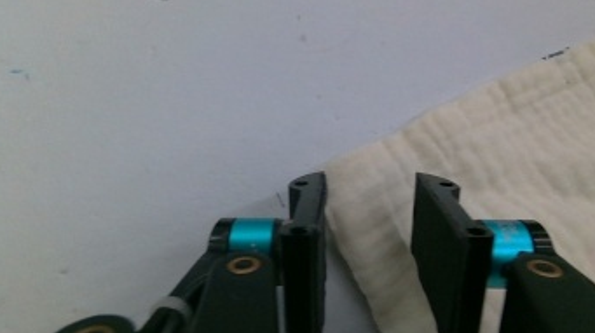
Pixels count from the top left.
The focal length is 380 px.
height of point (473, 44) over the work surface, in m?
0.000 m
